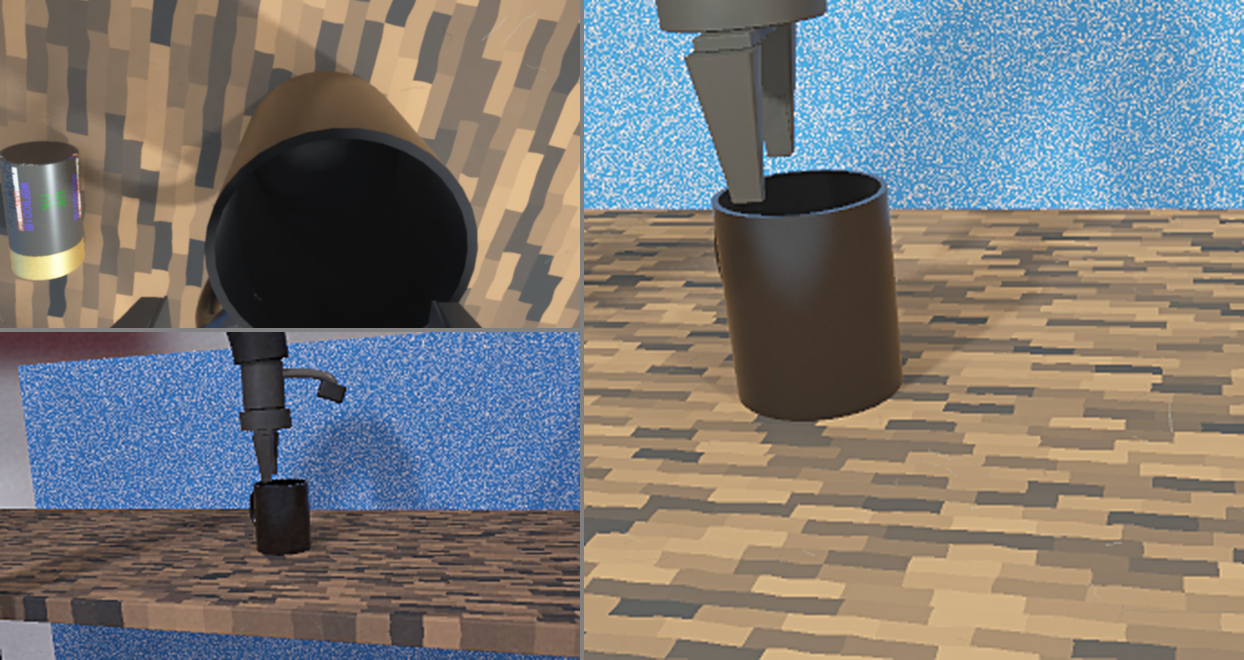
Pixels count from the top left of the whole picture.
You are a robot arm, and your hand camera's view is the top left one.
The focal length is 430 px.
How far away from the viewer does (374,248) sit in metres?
0.192

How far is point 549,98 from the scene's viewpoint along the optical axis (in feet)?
0.685

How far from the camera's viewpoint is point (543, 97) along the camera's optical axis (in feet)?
0.684

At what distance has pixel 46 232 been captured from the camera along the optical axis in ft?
0.677

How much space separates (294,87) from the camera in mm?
182

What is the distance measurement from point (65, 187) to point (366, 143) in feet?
0.476

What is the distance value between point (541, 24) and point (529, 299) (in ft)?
0.509

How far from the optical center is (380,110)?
0.144m

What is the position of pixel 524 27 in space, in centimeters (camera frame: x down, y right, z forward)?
(-6.3, 10.8, 19.7)

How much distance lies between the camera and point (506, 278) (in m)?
0.246

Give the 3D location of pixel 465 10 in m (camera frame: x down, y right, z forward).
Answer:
(-0.070, 0.080, 0.195)

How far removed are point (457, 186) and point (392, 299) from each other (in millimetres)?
59

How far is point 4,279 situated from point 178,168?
5.02 inches

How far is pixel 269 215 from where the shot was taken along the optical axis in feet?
0.696

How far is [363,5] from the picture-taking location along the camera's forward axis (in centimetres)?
19.6

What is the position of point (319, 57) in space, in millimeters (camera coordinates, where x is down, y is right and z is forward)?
(-51, 14, 204)
